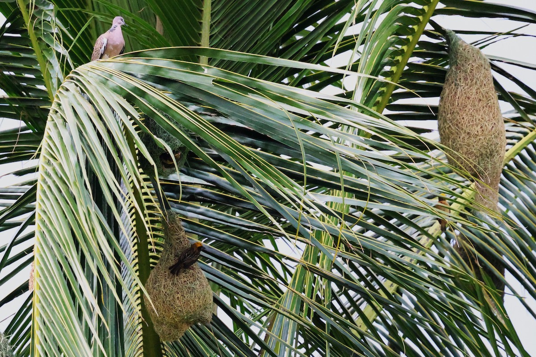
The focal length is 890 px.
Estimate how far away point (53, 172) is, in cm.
216.7
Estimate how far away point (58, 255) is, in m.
2.09
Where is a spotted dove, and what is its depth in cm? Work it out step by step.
Location: (110, 42)
Opposite edges: (99, 59), (123, 19)
Apparent size = √((123 - 99)² + (59 - 19)²) = 47 px
Physical size ≈ 15.8 cm
Distance = focal length · physical size / apparent size = 890 · 15.8 / 47 = 299.2 cm
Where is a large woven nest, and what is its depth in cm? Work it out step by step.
Location: (474, 139)
Opposite edges: (452, 32), (495, 308)
Apparent size = √((495 - 452)² + (308 - 32)²) = 279 px
Physical size ≈ 101.3 cm
Distance = focal length · physical size / apparent size = 890 · 101.3 / 279 = 323.1 cm
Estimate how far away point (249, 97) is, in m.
2.10
